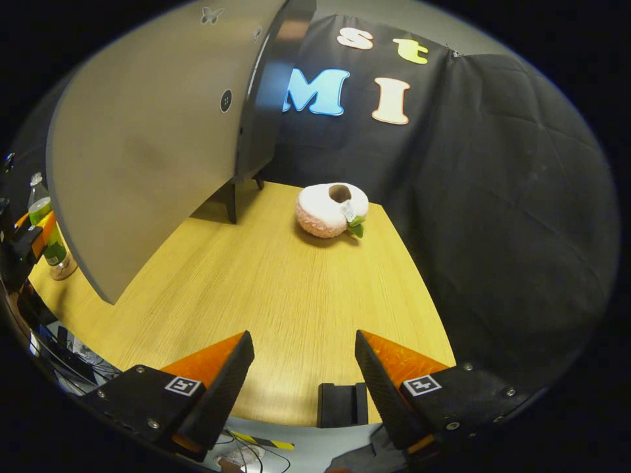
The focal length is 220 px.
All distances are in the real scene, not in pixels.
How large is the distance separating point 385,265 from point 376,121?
0.659 metres

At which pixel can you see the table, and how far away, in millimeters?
[277,289], 315 millimeters

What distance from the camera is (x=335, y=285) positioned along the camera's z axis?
0.349 meters

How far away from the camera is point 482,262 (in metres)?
0.510

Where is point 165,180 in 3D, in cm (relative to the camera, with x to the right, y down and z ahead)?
(-14.4, -6.3, 15.7)

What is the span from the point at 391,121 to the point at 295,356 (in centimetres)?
91.3

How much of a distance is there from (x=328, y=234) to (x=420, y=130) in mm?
728

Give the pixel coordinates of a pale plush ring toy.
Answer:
(333, 210)

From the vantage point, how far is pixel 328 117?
0.687 meters

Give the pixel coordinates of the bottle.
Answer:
[41, 210]

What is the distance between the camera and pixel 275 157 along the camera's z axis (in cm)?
74.4

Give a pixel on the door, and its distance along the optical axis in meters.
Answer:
(146, 144), 0.109 meters

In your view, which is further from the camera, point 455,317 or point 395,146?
point 395,146

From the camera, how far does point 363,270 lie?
0.397 m

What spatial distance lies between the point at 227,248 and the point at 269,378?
27.1 cm

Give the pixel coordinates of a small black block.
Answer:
(342, 404)

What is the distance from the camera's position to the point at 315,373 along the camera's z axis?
205mm

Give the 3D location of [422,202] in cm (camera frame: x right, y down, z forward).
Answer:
(44.1, -16.1, 76.5)

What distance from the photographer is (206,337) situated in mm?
212

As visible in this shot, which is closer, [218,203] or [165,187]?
[165,187]

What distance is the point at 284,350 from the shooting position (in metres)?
0.227

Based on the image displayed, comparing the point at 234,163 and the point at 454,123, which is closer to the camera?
the point at 234,163
